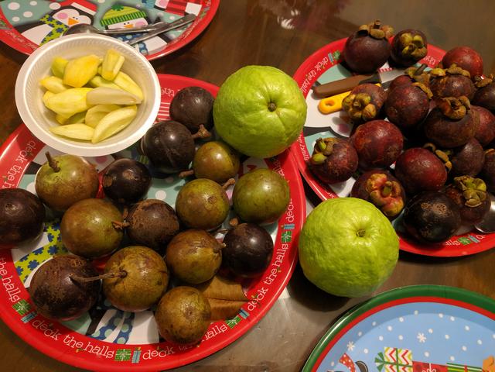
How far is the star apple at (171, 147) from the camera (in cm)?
41.7
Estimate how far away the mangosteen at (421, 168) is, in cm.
44.3
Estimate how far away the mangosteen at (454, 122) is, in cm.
47.2
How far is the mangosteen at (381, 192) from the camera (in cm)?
41.9
